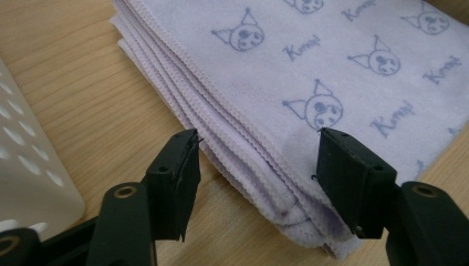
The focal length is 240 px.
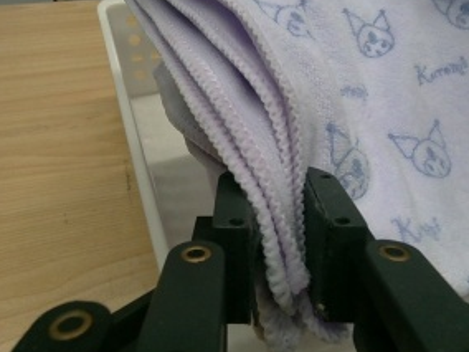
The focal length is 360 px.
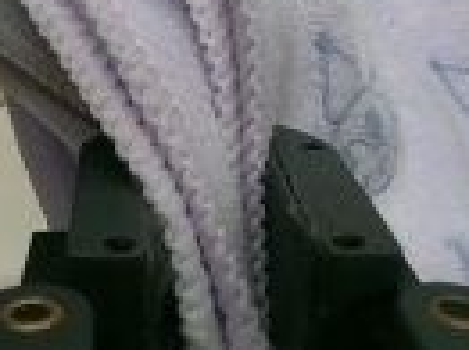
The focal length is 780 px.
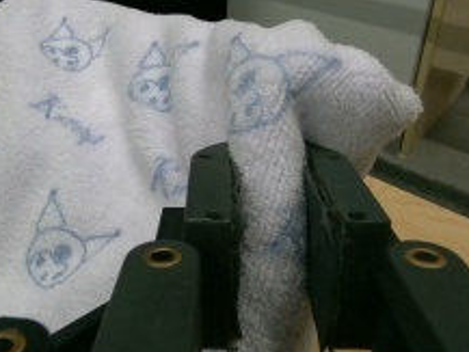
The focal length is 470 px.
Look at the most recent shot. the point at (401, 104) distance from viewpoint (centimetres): 9.9
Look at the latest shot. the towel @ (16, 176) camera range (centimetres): 12.9
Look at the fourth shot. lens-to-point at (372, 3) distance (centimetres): 134.5
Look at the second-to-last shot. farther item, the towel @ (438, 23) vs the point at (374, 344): towel @ (438, 23)
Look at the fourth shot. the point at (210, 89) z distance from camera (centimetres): 12.1
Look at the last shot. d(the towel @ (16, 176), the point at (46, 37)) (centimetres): 5.9
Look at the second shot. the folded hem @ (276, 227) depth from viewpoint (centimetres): 9.0
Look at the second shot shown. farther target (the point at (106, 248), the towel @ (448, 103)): point at (106, 248)
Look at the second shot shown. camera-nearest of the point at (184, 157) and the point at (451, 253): point at (451, 253)
